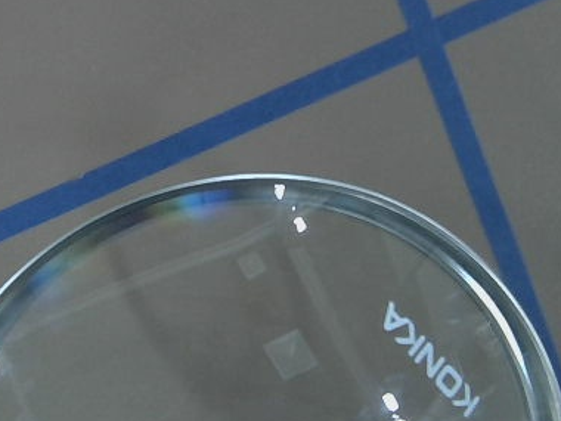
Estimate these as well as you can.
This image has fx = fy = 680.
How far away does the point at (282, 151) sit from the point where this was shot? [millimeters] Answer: 247 mm
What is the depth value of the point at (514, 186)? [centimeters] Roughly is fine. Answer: 26 cm
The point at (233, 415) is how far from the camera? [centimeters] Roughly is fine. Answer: 22 cm
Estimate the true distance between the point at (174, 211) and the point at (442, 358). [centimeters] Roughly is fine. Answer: 9 cm
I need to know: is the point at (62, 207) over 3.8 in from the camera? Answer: yes
